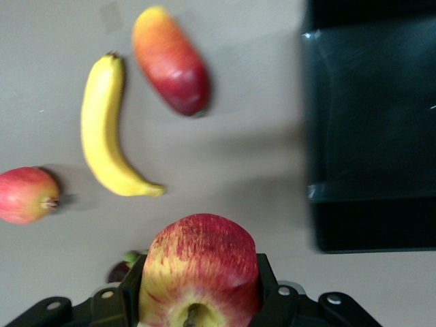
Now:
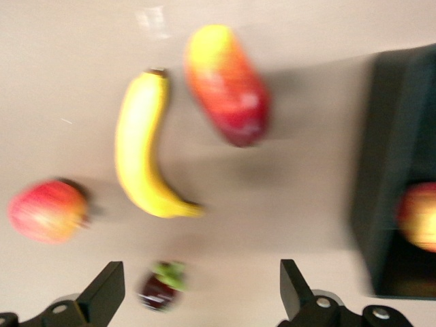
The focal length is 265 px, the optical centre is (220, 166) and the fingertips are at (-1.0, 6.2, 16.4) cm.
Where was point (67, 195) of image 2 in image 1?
[37, 176]
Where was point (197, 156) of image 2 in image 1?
[155, 134]
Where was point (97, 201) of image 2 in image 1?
[70, 188]
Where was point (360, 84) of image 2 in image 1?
[287, 55]
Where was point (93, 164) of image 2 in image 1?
[66, 150]
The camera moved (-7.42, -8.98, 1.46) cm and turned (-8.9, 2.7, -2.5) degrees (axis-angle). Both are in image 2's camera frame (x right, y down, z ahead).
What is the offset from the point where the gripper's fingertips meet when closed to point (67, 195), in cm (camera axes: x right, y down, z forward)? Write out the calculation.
Match in image 1: (37, 176)
Lens distortion: small
Without the rotation = (37, 176) rotated by (8.9, -2.7, 2.5) degrees = (17, 126)
Parallax in y = 126 - 195 = -69 px
Pixels from centre = 126 - 166 = -40 px
Depth = (focal length * move down - pixels from centre * move ahead) / parallax = (265 * (-8.98) - (-40) * 1.46) / (-69) = (-2379.7 - (-58.4)) / (-69) = -2321.3 / (-69) = 33.6 cm
Right of the camera: about -19.6 cm
Down from the camera: about 3.8 cm
From the fingertips = (right, down, depth) - fingertips = (-19.6, 3.8, 33.6) - (-1.0, 6.2, 16.4) = (-18.6, -2.4, 17.2) cm
Between the fingers? no
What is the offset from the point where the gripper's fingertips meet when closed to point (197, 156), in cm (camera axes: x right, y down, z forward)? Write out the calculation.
Match in image 1: (155, 134)
Lens distortion: small
Without the rotation = (155, 134) rotated by (8.9, -2.7, 2.5) degrees = (142, 87)
Parallax in y = 87 - 156 = -69 px
Pixels from centre = 87 - 166 = -79 px
Depth = (focal length * move down - pixels from centre * move ahead) / parallax = (265 * (-8.98) - (-79) * 1.46) / (-69) = (-2379.7 - (-115.34)) / (-69) = -2264.36 / (-69) = 32.8 cm
Right of the camera = (x - centre x) * depth / focal length = (197 - 220) * 32.8 / 265 = -2.8 cm
Down from the camera = (y - centre y) * depth / focal length = (156 - 166) * 32.8 / 265 = -1.2 cm
From the fingertips = (right, down, depth) - fingertips = (-2.8, -1.2, 32.8) - (-1.0, 6.2, 16.4) = (-1.8, -7.4, 16.4) cm
Between the fingers? no
